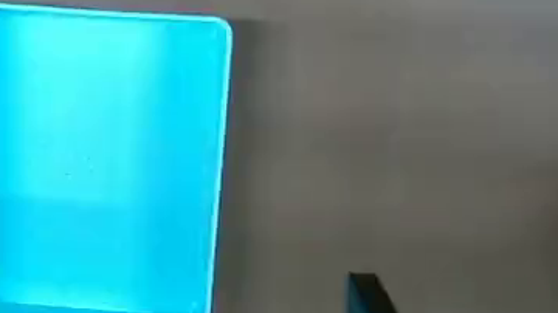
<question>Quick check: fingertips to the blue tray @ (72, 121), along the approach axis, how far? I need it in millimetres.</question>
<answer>~415 millimetres</answer>
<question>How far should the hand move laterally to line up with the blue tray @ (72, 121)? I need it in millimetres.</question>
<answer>125 millimetres to the left</answer>
